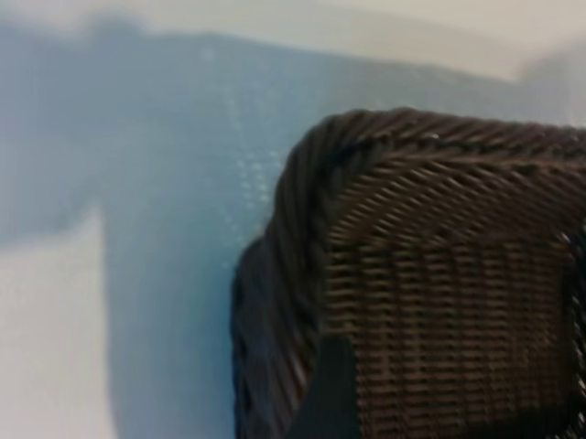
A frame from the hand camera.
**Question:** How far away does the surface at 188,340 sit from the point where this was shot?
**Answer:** 17 centimeters

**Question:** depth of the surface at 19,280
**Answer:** 15 centimeters

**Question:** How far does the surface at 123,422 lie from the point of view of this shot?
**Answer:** 16 centimeters

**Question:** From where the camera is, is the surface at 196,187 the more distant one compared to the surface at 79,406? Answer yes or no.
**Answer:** yes

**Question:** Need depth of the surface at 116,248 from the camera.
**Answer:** 16 centimeters

